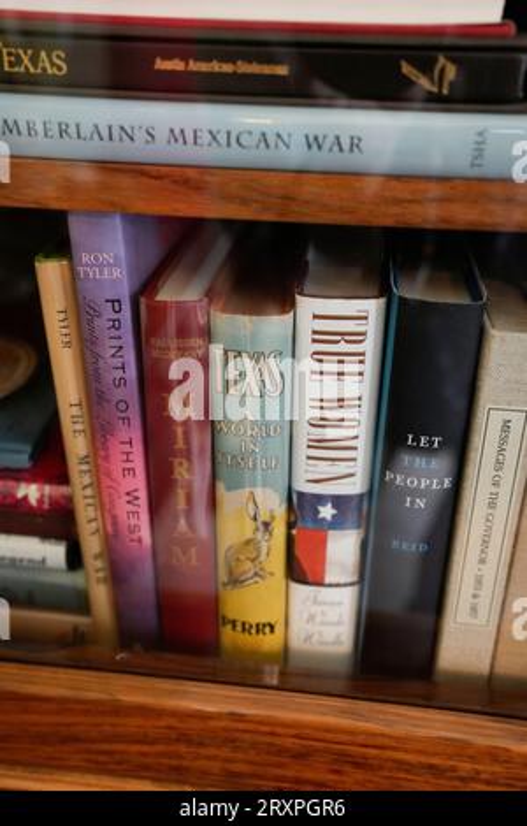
Seen from the camera, the navy blue book spine at (415, 477) lies at a depth of 76.7 centimetres.
Seen from the camera, the tan book spine at (78, 433) lies at a depth of 79.1 centimetres.
The distance from the camera to the book with texas flag on spine at (334, 438) is 76.7 centimetres.
Measured from the camera, the maroon book spine at (180, 470) is 78.9 centimetres away.
The camera sees the purple book spine at (122, 396) at a depth of 77.1 centimetres.
